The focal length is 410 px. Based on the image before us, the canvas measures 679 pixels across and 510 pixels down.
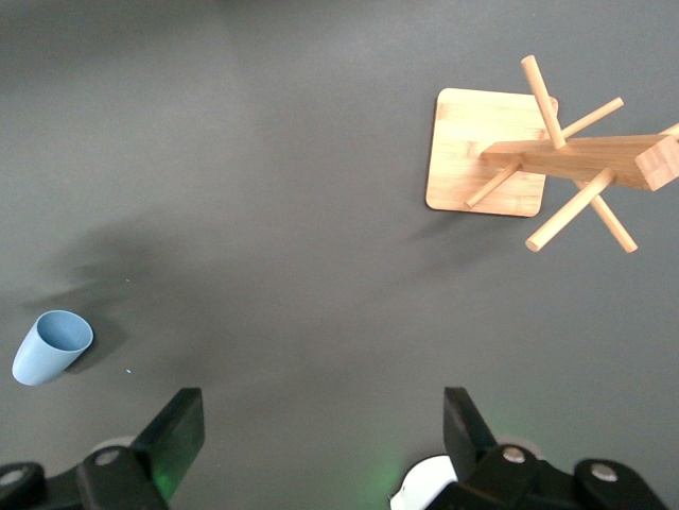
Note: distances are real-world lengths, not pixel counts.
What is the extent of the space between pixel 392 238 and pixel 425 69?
0.233 meters

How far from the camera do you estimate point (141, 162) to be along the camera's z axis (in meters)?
0.589

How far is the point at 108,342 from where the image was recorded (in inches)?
25.88

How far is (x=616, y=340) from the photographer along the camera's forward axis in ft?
2.045

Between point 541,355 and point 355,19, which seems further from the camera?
point 541,355

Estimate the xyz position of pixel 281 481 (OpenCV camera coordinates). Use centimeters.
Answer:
(-10.5, 39.0, 70.6)

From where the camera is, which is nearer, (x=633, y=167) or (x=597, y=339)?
(x=633, y=167)

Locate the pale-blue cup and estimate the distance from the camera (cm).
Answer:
(52, 349), 57.8 cm

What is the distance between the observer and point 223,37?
1.792 feet

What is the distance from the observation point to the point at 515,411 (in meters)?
0.657

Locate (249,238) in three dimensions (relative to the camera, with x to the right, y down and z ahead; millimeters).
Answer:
(-137, -27, 609)

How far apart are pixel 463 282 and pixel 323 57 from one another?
0.372 m

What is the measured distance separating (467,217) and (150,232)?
0.469 m

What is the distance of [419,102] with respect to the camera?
556 millimetres

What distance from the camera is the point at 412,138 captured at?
22.33 inches

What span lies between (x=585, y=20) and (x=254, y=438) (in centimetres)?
78.3

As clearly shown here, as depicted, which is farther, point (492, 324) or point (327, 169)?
point (492, 324)

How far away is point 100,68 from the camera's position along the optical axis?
56.1 cm
